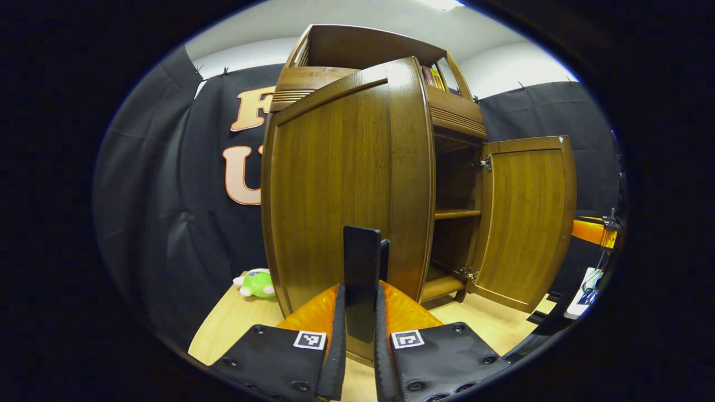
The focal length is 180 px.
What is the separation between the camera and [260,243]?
791mm

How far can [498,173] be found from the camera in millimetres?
354

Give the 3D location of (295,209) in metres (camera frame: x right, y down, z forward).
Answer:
(-0.086, 0.011, 0.241)

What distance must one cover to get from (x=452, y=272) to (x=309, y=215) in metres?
0.563

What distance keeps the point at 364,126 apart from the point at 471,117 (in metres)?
0.410

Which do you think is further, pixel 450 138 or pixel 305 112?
pixel 450 138

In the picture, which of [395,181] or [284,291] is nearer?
[395,181]

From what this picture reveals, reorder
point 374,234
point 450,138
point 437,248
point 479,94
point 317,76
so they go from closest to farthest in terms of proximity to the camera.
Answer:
point 374,234, point 317,76, point 450,138, point 437,248, point 479,94

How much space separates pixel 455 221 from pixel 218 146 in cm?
112.3

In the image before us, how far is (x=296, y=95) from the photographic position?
0.901 ft

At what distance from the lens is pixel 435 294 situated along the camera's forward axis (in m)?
0.426

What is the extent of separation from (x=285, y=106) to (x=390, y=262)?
0.332 m

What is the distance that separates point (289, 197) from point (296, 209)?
2.7 cm

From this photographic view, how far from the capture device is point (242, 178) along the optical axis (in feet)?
2.356

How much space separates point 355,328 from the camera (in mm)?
123

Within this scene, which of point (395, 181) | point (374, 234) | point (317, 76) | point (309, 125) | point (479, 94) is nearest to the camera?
point (374, 234)

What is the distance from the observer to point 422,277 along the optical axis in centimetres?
13.1

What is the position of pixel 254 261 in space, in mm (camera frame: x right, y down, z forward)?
(-547, 353, 799)

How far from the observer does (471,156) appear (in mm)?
450

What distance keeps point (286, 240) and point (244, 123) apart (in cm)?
82.0

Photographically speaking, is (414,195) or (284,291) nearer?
(414,195)

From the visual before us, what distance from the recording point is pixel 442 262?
59.9 cm

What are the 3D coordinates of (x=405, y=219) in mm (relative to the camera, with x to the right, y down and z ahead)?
(40, 15, 141)
